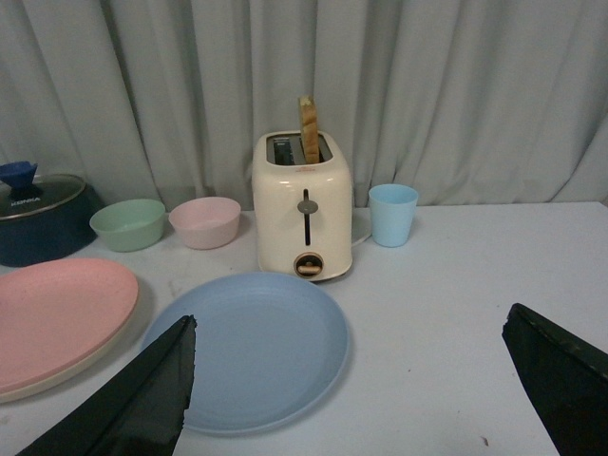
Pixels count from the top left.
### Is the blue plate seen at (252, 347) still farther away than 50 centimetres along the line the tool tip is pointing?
no

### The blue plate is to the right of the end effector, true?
no

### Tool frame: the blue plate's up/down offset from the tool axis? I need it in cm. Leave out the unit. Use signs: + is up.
-25.8

